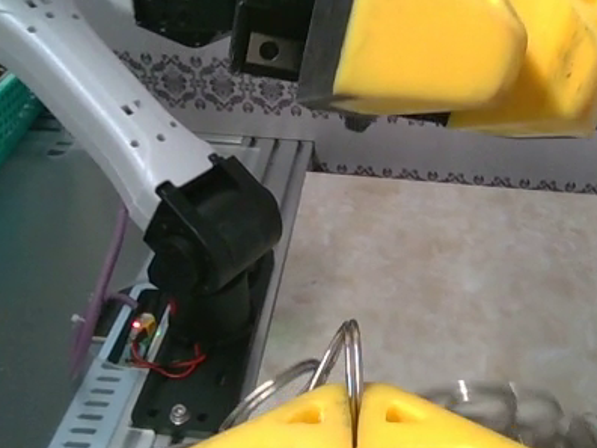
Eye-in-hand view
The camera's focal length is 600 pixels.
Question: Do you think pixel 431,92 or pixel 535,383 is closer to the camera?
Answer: pixel 431,92

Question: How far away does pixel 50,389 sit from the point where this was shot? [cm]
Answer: 46.3 centimetres

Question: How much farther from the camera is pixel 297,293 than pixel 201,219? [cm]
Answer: 14.3 centimetres

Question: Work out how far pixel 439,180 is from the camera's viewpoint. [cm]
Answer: 75.7 centimetres

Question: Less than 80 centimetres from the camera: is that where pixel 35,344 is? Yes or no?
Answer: yes

